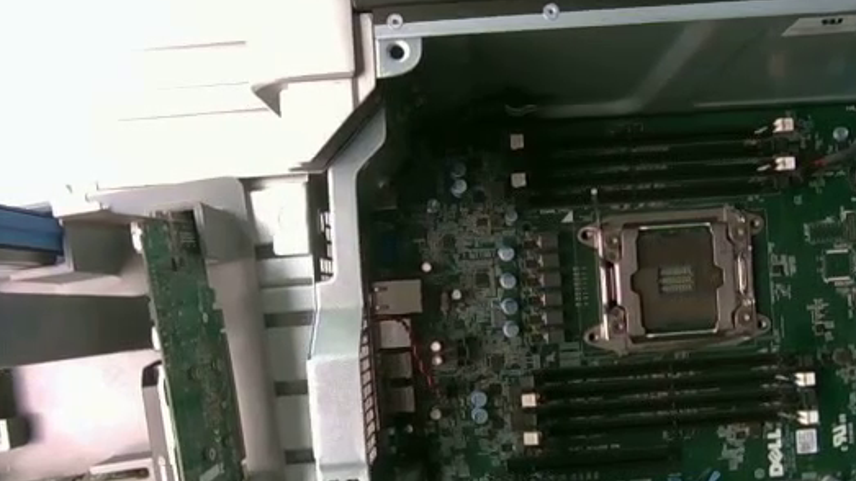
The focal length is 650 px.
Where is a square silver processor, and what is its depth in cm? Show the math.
Location: (675, 267)
Endpoints: (601, 285), (752, 274)
Size in the image = √((752 − 601)² + (285 − 274)²) = 151 px
Actual size ≈ 8.4 cm
Distance from the camera = focal length × actual size / size in the image = 650 × 8.4 / 151 = 36.2 cm
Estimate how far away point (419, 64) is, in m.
0.208
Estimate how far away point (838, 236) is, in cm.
35.5
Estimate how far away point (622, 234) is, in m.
0.350
